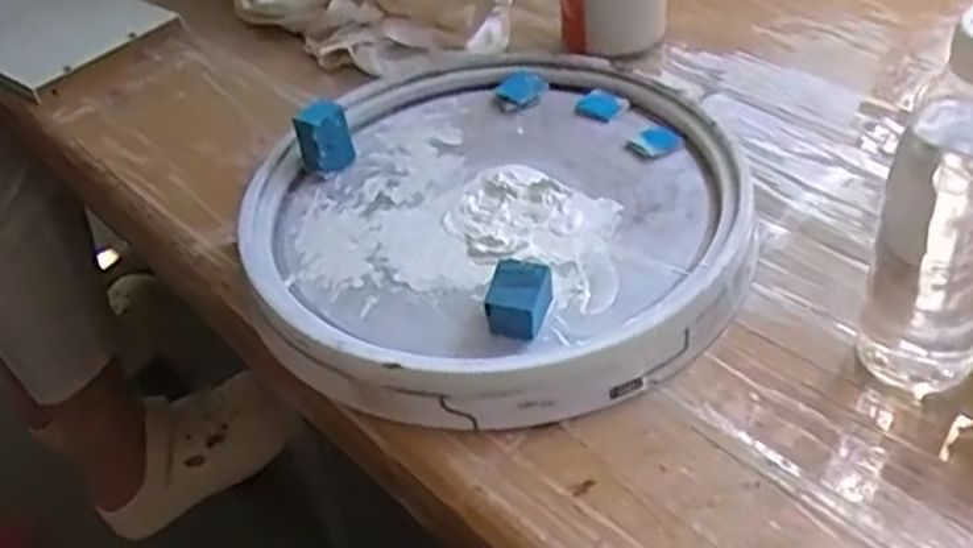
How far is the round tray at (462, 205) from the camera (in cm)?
54.9
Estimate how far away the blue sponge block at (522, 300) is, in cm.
47.2
